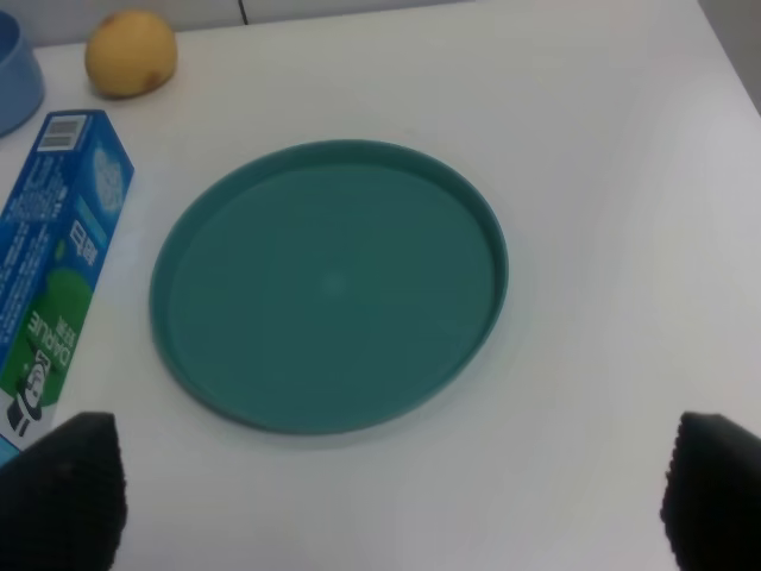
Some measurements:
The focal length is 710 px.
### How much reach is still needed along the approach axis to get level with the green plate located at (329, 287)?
About 13.0 inches.

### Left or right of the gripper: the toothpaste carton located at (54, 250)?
Left.

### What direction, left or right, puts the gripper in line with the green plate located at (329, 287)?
Left.

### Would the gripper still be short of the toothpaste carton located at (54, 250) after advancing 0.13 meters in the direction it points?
Yes.

